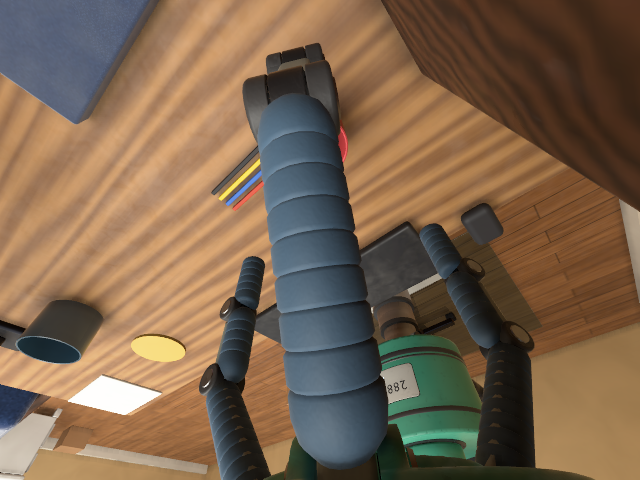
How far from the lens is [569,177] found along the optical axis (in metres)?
1.412

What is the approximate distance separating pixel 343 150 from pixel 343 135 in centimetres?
2.1

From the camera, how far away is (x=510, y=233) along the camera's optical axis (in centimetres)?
163.9

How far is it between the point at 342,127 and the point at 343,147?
0.037m

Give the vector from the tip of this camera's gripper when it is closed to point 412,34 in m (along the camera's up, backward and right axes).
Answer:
(0.215, -0.151, 0.100)

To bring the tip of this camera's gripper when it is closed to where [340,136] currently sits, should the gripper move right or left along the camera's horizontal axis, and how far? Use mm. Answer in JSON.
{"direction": "right", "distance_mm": 25}

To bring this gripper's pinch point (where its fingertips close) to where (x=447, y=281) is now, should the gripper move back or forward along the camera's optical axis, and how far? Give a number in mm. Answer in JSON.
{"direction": "back", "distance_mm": 18}

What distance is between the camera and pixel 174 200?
53.7 centimetres

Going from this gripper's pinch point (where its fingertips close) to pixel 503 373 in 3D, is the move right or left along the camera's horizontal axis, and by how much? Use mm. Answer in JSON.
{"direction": "right", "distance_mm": 65}

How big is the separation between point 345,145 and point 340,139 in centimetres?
5.5

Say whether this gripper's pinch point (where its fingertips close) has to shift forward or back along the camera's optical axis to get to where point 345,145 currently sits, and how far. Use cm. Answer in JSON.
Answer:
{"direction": "forward", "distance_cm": 20.8}

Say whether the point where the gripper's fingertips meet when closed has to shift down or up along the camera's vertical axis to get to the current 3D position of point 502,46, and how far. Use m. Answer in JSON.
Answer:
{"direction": "up", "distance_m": 0.091}

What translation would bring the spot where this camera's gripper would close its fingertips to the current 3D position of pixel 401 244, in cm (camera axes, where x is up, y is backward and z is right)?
(-3.1, -42.9, 16.8)

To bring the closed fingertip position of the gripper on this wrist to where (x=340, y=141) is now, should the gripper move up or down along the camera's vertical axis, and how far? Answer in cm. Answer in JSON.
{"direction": "up", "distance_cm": 12.8}

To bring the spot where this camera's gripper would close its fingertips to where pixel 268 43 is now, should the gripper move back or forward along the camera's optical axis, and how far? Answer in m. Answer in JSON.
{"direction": "forward", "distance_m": 0.210}

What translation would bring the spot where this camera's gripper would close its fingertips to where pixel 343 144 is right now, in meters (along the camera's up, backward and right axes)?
(0.115, -0.228, 0.027)

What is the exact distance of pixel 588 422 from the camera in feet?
7.213

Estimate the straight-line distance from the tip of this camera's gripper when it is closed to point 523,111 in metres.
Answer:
0.149

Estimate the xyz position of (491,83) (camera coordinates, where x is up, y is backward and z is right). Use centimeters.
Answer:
(11.7, -21.1, 12.8)

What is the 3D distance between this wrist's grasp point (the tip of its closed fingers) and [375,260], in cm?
47.7
